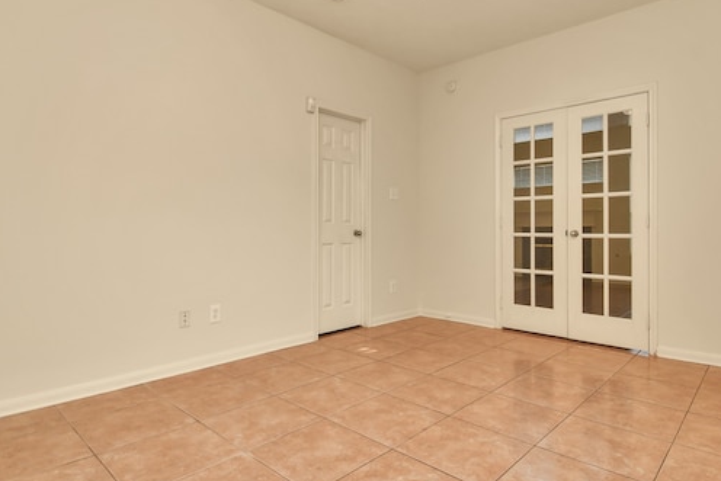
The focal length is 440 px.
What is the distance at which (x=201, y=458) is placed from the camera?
1.95 meters

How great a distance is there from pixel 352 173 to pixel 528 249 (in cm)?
188

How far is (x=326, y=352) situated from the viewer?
361 centimetres

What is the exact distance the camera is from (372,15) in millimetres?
3673

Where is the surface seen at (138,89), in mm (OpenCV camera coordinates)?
(-1457, -997, 2879)

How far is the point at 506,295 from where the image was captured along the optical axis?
433cm

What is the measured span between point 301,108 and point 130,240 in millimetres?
1805

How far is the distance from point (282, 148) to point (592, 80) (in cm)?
277

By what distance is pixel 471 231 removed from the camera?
15.0 feet

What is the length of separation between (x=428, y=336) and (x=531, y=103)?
243 centimetres

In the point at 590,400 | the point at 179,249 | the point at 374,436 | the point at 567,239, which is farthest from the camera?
the point at 567,239

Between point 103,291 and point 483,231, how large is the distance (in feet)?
11.1

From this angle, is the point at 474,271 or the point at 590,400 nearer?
the point at 590,400

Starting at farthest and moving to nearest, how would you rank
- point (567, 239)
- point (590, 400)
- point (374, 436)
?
point (567, 239), point (590, 400), point (374, 436)

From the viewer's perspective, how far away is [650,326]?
3.47 metres

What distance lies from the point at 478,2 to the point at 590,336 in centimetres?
298

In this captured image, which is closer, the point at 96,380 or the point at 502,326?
the point at 96,380

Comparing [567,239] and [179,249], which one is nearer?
[179,249]

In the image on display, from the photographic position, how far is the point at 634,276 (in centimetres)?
355

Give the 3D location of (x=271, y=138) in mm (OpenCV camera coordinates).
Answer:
(-739, -847, 3615)

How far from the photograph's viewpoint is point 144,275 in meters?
2.93

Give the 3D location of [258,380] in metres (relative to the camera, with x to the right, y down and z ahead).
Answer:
(-0.68, 0.93, 2.95)

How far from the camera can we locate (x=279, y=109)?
3.67 meters
